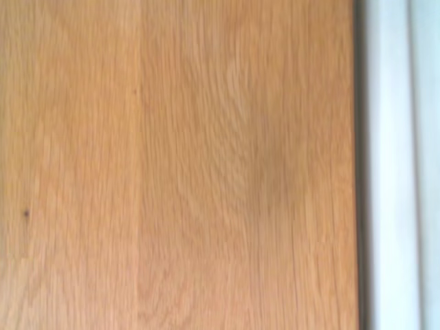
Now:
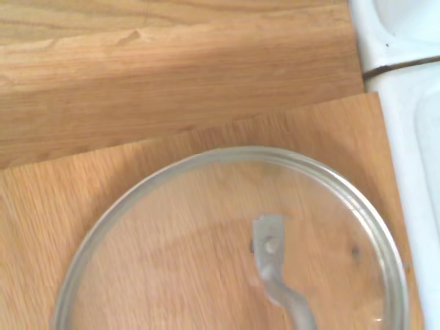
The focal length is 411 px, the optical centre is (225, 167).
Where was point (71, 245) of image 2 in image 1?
out of view
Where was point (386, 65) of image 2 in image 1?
out of view
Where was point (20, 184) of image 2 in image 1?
out of view
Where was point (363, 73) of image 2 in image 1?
out of view
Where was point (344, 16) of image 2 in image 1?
out of view
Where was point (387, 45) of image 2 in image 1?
out of view
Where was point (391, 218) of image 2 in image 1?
out of view
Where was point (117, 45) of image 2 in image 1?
out of view
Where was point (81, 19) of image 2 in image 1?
out of view
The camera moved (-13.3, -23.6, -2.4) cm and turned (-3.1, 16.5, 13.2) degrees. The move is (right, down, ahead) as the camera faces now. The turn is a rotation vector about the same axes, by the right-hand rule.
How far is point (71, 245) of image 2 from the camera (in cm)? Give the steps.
Match in image 1: out of view, so can't triangulate
Estimated depth ≈ 18.1 cm
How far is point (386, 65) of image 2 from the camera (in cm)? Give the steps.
Match in image 1: out of view, so can't triangulate
Estimated depth ≈ 23.9 cm
